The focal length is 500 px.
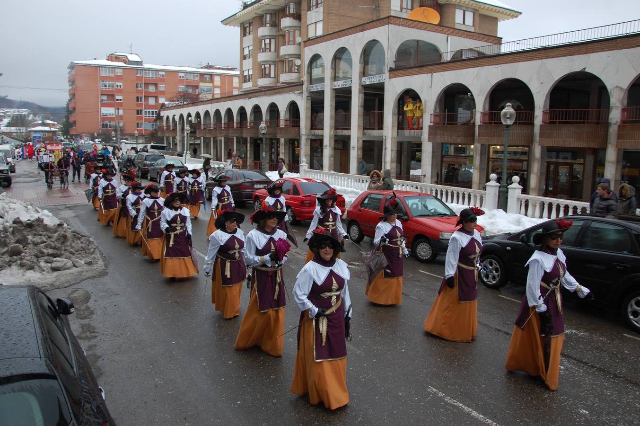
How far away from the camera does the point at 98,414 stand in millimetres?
3314

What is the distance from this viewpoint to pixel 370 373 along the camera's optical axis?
5953 millimetres

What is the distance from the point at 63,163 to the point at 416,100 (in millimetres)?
20351

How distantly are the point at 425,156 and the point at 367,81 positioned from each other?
20.7 ft

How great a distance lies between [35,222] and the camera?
11727 mm

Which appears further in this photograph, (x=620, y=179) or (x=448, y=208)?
(x=620, y=179)

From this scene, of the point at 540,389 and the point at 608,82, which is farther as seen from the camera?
the point at 608,82

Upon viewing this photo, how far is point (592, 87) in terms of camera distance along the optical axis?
72.1 feet

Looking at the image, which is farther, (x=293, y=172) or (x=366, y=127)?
(x=293, y=172)

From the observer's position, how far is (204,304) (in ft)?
27.9

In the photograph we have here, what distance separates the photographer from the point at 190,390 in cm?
554

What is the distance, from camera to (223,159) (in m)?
52.4

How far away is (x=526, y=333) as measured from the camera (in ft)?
19.1

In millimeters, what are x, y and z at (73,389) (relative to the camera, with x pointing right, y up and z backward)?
(-1592, -1138, -3256)

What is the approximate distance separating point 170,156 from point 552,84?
25.7 metres

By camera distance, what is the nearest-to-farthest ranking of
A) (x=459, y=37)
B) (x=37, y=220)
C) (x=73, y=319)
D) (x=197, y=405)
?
1. (x=197, y=405)
2. (x=73, y=319)
3. (x=37, y=220)
4. (x=459, y=37)

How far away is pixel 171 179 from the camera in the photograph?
19.0 m

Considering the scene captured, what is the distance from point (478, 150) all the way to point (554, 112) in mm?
4057

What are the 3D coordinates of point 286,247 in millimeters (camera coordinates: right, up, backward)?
(-427, -448, -6496)

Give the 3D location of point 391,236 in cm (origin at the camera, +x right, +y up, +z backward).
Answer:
(121, -39, -846)

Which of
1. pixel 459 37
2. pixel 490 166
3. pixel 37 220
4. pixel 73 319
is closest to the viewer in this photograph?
pixel 73 319

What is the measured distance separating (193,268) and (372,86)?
23.1 m

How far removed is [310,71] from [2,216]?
85.0 feet
